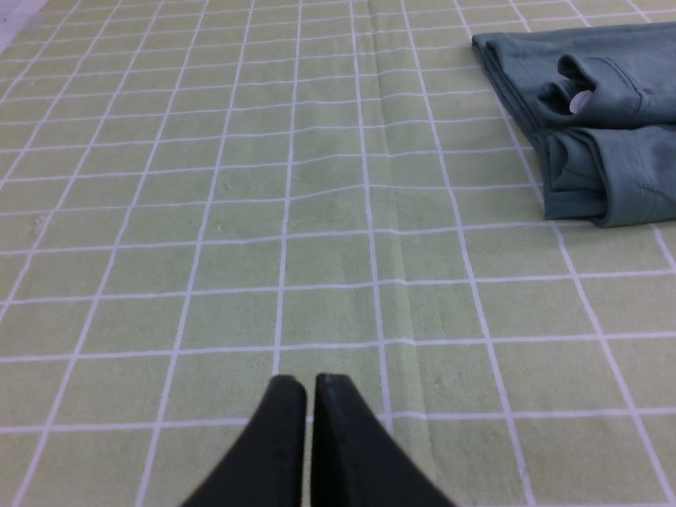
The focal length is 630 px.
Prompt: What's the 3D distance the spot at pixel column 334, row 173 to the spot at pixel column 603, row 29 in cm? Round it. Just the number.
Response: 27

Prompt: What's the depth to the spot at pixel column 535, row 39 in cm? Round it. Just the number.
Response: 51

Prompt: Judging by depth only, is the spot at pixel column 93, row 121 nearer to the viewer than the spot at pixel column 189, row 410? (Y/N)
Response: N.

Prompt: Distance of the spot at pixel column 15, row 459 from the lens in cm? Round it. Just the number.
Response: 25

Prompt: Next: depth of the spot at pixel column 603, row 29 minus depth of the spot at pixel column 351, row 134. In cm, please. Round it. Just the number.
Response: 9

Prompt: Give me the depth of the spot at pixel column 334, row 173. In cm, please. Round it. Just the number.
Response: 40

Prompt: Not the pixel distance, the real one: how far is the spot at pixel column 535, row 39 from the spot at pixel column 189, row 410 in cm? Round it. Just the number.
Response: 40

